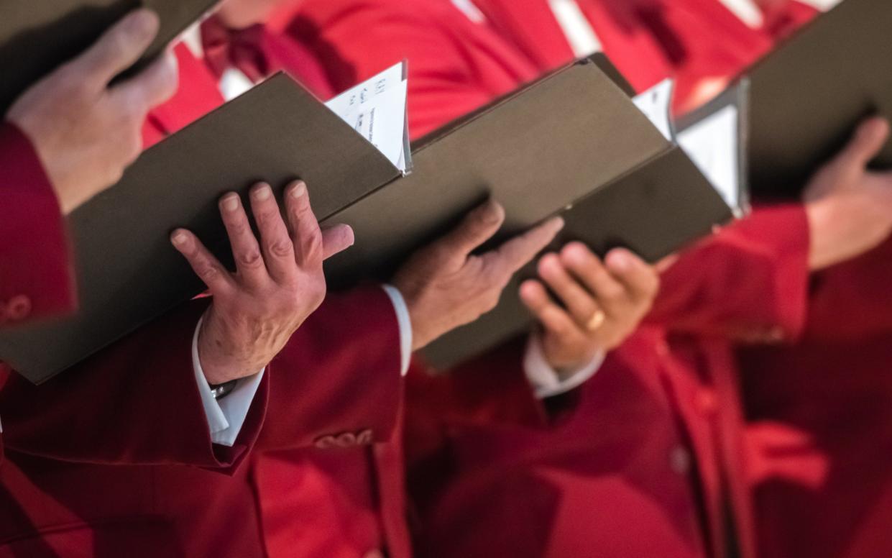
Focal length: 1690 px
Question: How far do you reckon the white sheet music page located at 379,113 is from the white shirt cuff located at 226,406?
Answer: Roughly 0.28 m

